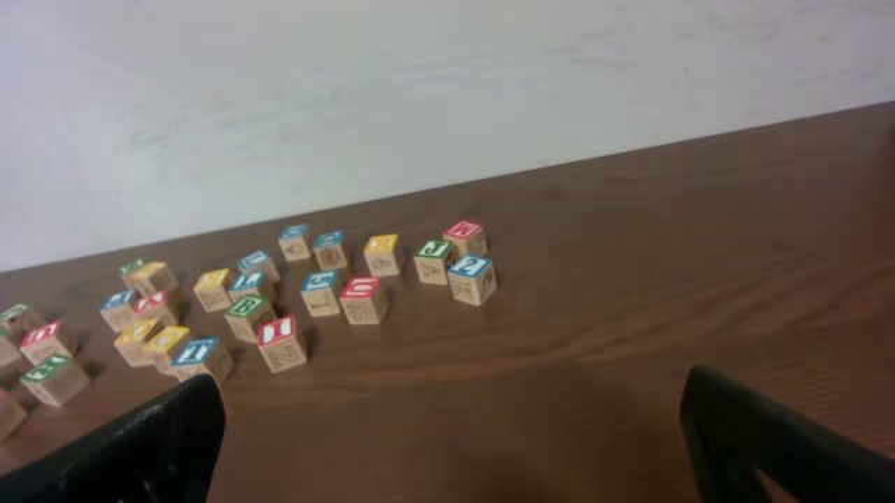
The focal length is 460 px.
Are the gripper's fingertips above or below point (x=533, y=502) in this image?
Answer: above
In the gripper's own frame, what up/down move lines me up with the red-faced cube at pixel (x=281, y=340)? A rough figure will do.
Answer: down: 14 cm
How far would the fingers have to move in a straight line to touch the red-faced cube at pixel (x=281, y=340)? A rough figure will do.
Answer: approx. 29 cm
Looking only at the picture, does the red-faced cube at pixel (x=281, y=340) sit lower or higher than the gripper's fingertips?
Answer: higher
